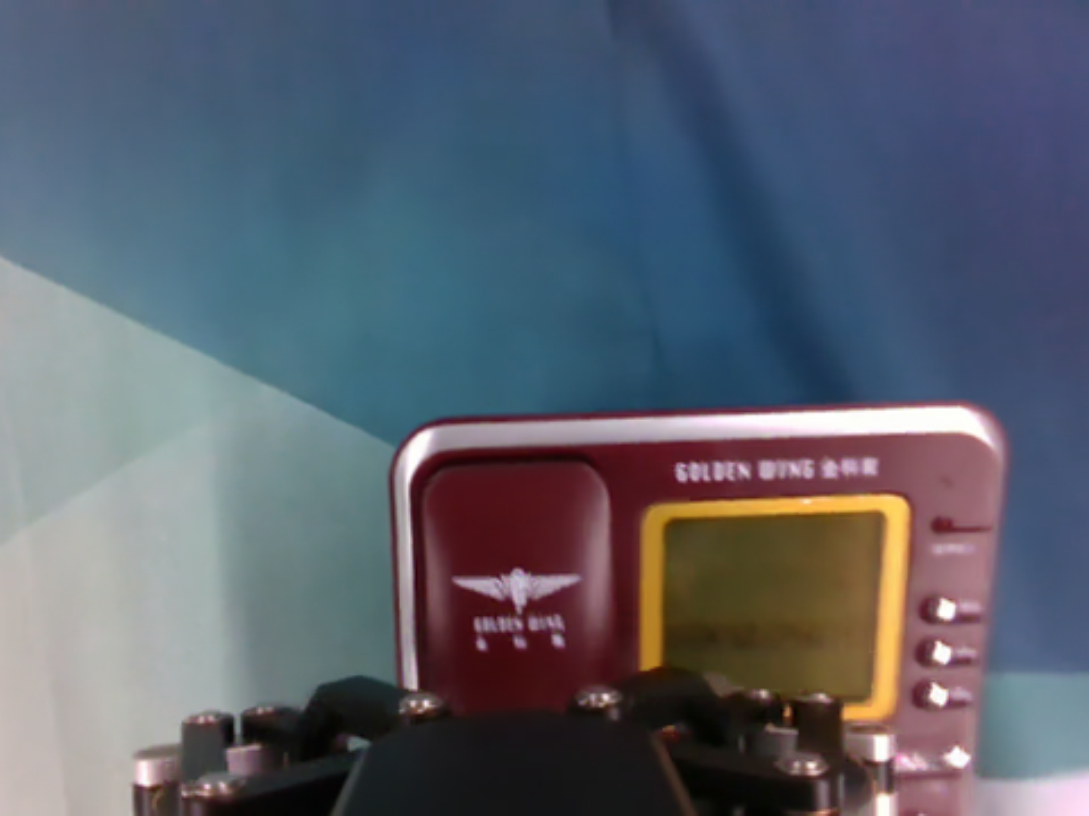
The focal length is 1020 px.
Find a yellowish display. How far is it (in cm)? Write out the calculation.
Pixel: (772, 601)
Endpoints: (643, 593), (904, 609)
Apparent span = sqrt((904 - 643)^2 + (609 - 593)^2) = 261 px
True span ≈ 7.3 cm
Distance from the camera = focal length * true span / apparent span = 1020 * 7.3 / 261 = 28.5 cm
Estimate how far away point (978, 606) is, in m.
0.288
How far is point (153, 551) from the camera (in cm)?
33.4
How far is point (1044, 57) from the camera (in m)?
0.352
